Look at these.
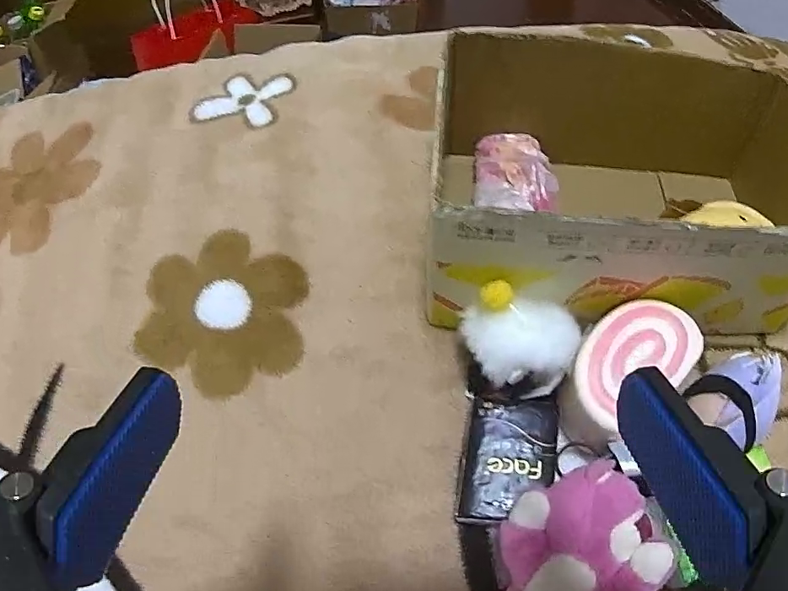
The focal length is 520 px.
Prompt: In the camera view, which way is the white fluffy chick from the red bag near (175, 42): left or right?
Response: right

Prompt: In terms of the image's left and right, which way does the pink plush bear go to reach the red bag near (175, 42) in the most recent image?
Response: left

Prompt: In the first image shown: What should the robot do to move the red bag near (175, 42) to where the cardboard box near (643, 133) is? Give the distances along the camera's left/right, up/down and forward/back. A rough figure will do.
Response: 23 inches right, then 10 inches down, then 19 inches back

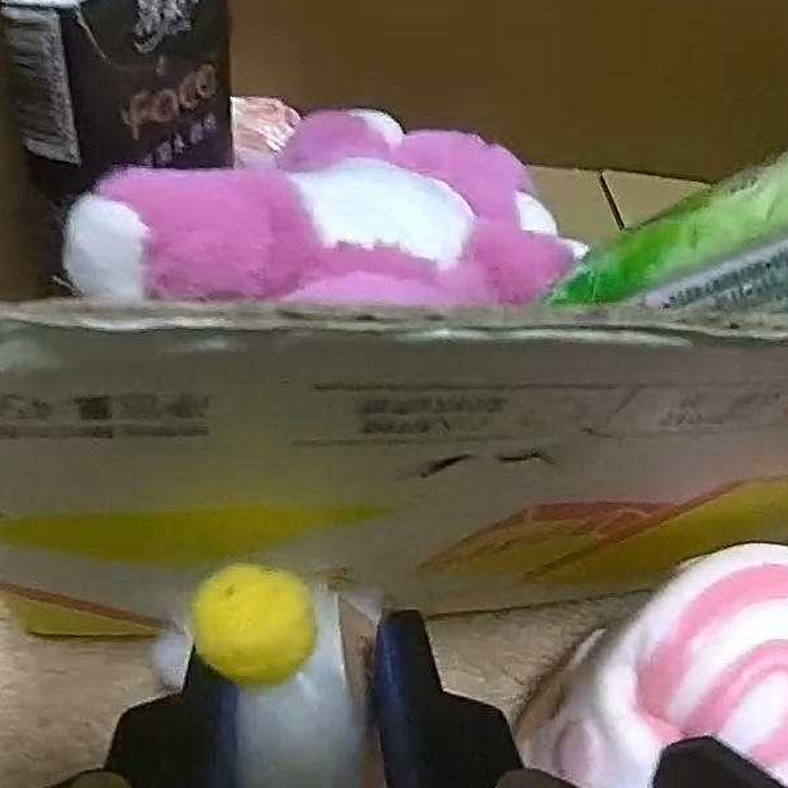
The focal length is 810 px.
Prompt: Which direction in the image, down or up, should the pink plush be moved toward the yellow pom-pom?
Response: down

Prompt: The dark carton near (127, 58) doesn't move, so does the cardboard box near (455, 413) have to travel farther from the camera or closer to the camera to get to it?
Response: farther

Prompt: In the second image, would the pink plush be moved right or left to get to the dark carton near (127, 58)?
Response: left

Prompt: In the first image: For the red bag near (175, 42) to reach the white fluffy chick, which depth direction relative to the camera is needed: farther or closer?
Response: closer

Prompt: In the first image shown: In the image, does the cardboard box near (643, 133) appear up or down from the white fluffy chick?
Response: up

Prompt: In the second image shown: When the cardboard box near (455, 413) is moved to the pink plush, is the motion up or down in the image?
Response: up

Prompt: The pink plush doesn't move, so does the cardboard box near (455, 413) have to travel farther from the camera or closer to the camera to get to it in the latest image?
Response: farther

